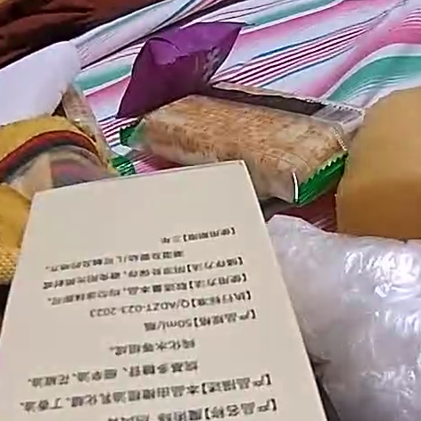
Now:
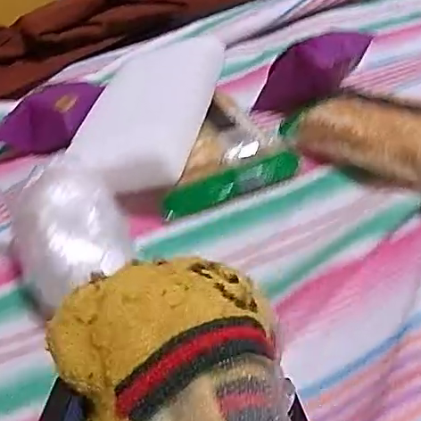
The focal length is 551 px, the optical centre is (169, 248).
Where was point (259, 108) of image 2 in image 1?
[121, 113]
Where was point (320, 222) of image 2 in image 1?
hidden
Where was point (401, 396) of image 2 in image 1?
out of view
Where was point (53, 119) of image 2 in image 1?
out of view
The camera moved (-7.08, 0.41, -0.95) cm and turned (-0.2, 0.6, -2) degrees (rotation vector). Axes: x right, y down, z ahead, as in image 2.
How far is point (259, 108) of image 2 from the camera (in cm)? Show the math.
Same point in image 1: (121, 113)
Lens distortion: too large to triangulate
Depth by eye: about 27.8 cm
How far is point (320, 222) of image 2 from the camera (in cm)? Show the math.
Same point in image 1: hidden, so can't triangulate
Depth by eye: about 20.3 cm
